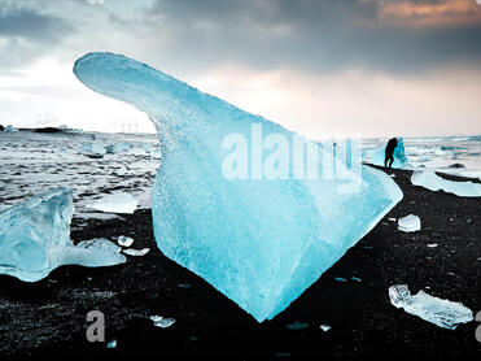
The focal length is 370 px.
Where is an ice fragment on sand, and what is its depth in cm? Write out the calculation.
Position in the image: (237, 209)
Endpoints: (77, 61), (331, 264)
Size in the image = sqrt((331 - 77)^2 + (264 - 61)^2) = 325 px
Real size ≈ 148.0 cm
Depth = focal length * real size / size in the image = 370 * 148.0 / 325 = 168.5 cm
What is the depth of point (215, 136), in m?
1.694
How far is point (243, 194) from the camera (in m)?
1.607
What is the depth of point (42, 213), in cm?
188.7
